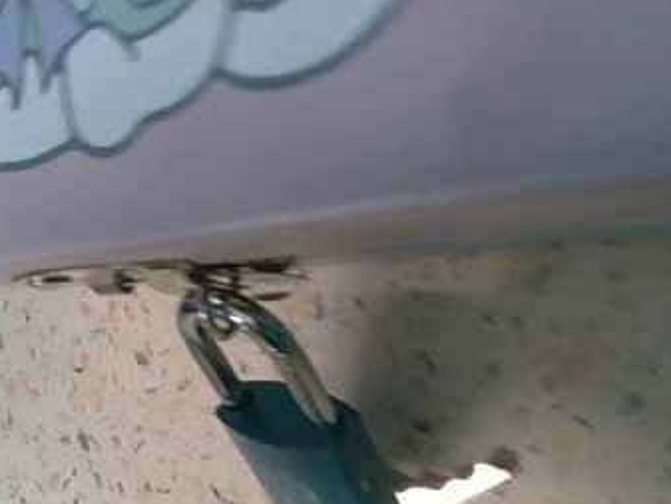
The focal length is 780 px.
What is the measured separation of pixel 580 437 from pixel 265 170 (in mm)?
82

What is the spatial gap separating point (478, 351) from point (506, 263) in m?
0.01

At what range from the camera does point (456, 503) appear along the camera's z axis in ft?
0.42

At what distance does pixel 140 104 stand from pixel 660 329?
8.3cm

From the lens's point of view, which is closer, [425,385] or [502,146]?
[502,146]

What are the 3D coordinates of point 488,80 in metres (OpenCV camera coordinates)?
(0.009, -0.010, 0.049)

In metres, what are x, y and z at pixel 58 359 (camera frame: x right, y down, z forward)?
(-0.064, 0.025, 0.174)

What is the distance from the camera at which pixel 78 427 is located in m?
0.17

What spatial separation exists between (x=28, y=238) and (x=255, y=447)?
0.05 m

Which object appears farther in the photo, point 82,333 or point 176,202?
point 82,333

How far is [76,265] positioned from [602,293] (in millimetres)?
79

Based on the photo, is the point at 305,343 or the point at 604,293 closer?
the point at 604,293

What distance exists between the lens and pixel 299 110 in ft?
0.18

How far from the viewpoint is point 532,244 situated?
4.79 inches

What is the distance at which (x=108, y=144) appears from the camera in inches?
2.52

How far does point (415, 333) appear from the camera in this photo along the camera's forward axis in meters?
0.13

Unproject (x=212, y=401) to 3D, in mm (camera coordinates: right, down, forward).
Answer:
(-25, 30, 152)

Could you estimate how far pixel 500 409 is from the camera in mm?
124

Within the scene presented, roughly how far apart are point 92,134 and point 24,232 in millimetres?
12

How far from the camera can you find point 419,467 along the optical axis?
0.427ft

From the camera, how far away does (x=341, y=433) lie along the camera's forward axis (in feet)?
0.35

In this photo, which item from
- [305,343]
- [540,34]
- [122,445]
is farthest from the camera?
[122,445]

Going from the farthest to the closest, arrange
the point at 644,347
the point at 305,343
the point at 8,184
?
1. the point at 305,343
2. the point at 644,347
3. the point at 8,184
